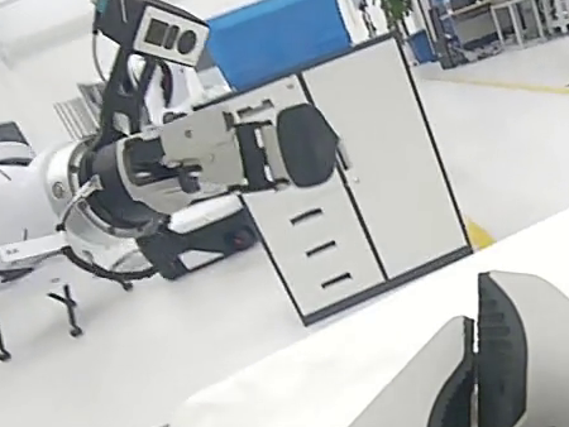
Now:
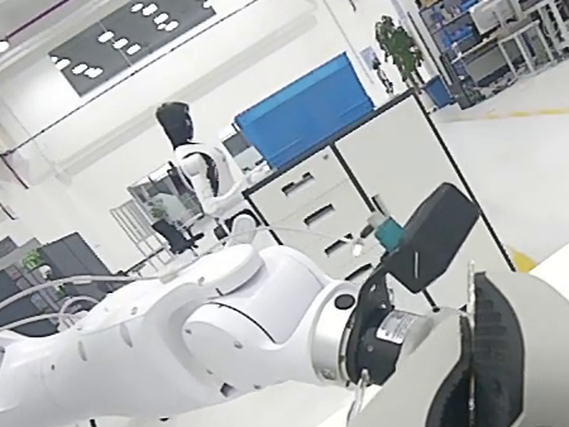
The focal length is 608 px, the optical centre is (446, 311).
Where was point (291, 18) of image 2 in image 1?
out of view
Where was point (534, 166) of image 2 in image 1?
[506, 142]
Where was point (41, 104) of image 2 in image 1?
out of view
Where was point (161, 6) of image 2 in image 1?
out of view
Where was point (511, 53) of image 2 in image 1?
[502, 21]
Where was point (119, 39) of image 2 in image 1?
out of view
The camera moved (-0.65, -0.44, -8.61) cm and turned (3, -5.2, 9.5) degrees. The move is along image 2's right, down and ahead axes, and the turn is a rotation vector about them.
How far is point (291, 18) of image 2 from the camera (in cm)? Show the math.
Match in image 1: out of view, so can't triangulate
Depth ≈ 607.6 cm
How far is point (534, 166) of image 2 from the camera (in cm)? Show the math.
Match in image 1: (506, 142)
Lens distortion: small
With the camera's turn undone = (506, 142) rotated by (-3, 5.2, -9.5) degrees = (535, 162)
Disparity in y = 162 − 166 = -4 px, too small to triangulate
Depth ≈ 399.9 cm
